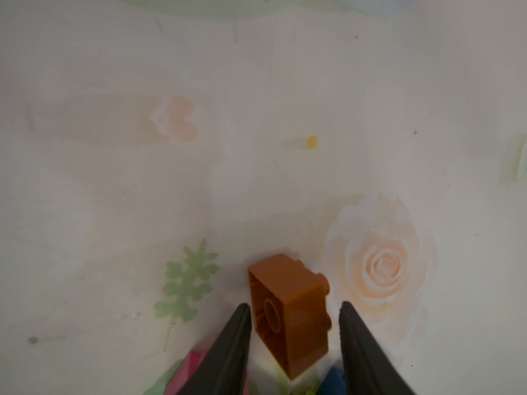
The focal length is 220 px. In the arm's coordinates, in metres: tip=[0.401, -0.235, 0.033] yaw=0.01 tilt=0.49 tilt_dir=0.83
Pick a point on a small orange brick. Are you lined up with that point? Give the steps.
Small orange brick: at (288, 290)
Where the gripper would land: (297, 316)
Offset right in the picture ≈ -0.007 m
Offset up in the picture ≈ 0.016 m
Picture right, in the arm's axes = (cos(yaw), sin(yaw)) = (cos(0.01), sin(0.01)) = (1.000, 0.010)
Picture up, in the arm's axes = (-sin(yaw), cos(yaw)) = (-0.010, 1.000)
Move = offset right × picture right + offset up × picture up = -0.007 × (1.000, 0.010) + 0.016 × (-0.010, 1.000) = (-0.007, 0.016) m
New position = tip + move = (0.401, -0.235) + (-0.007, 0.016) = (0.394, -0.219) m
Distance to move = √((-0.007)² + 0.016²) = 0.017 m
Lined up (within 0.02 m)? 0.017 < 0.02, so yes
